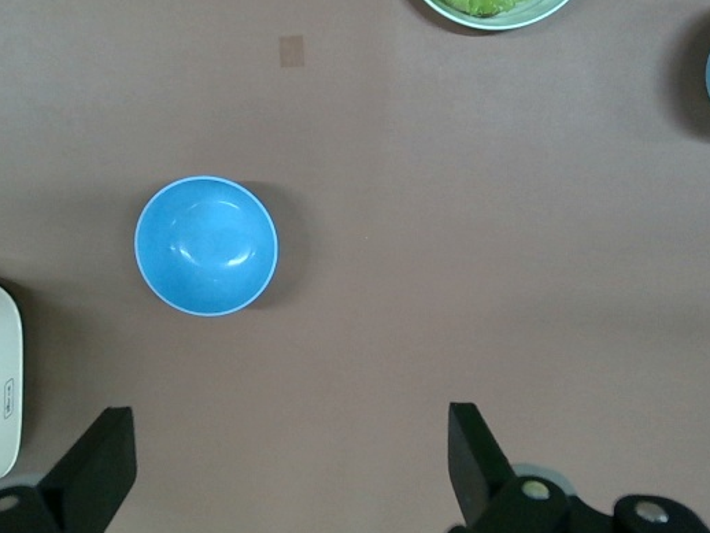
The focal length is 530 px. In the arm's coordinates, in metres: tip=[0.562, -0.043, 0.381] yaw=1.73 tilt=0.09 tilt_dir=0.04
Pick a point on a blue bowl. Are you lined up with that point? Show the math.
Blue bowl: at (206, 239)
Where the gripper would land: (321, 208)
Gap right in the image ~ -0.119 m
Gap up in the image ~ -0.028 m
Image right, in the arm's axes = (cos(yaw), sin(yaw)) = (cos(1.73), sin(1.73)) = (-0.159, 0.987)
Image up, in the arm's axes = (-sin(yaw), cos(yaw)) = (-0.987, -0.159)
Move = gap right * image right + gap up * image up = -0.119 * (-0.159, 0.987) + (-0.028) * (-0.987, -0.159) = (0.047, -0.113) m
Goal = tip + move = (0.562, -0.043) + (0.047, -0.113) = (0.609, -0.156) m
Length of the move = sqrt(0.047**2 + (-0.113)**2) = 0.122 m
Lined up (within 0.02 m)? 0.122 >= 0.02, so no
